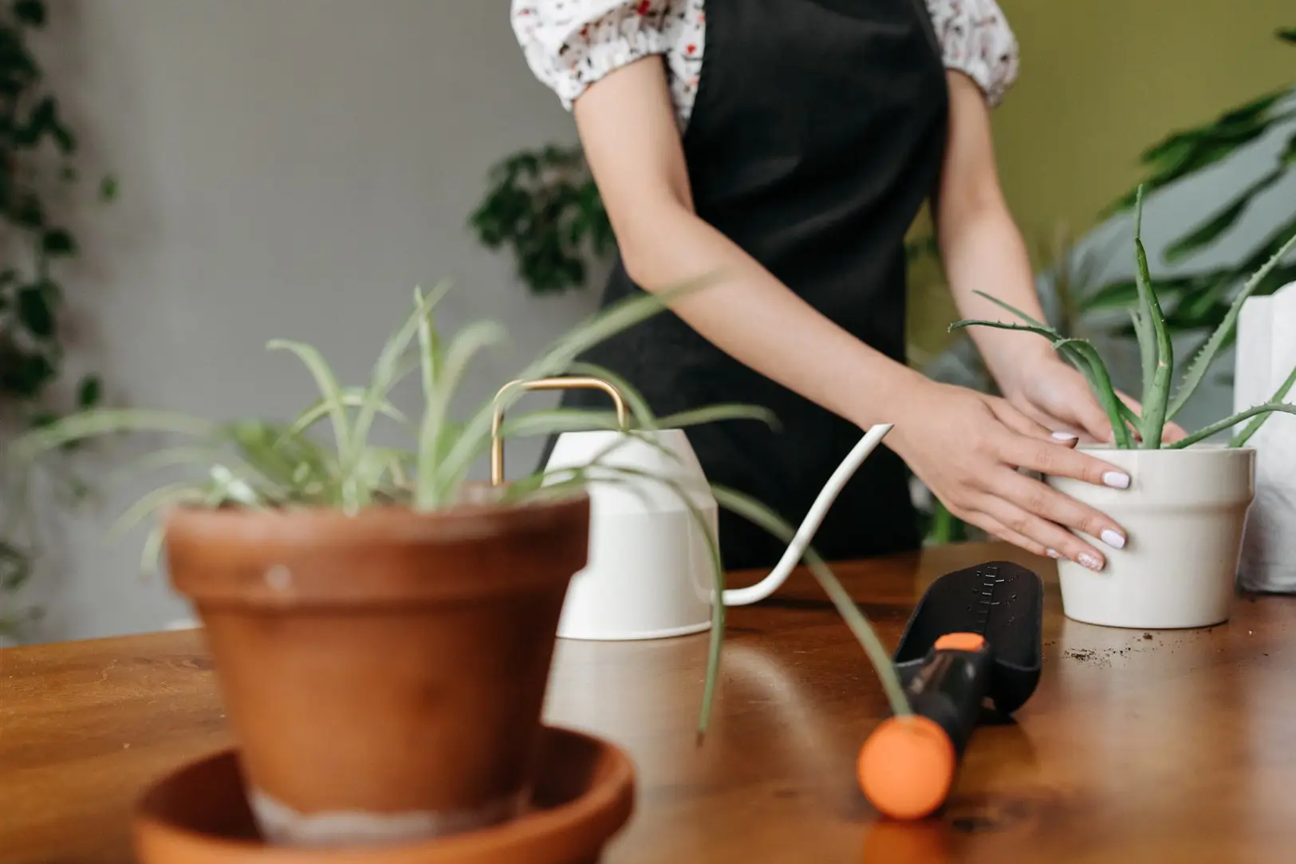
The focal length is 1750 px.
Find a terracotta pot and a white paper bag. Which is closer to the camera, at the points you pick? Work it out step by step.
Terracotta pot: at (380, 657), depth ~ 62.3 cm
White paper bag: at (1289, 471), depth ~ 124.4 cm
Depths: 62.3 < 124.4
Closer: terracotta pot
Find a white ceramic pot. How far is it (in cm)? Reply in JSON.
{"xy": [1163, 538], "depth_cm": 110.2}
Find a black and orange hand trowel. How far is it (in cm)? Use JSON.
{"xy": [954, 683], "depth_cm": 78.4}
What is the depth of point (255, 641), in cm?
62.5
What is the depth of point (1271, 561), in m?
1.252
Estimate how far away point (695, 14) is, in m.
1.654
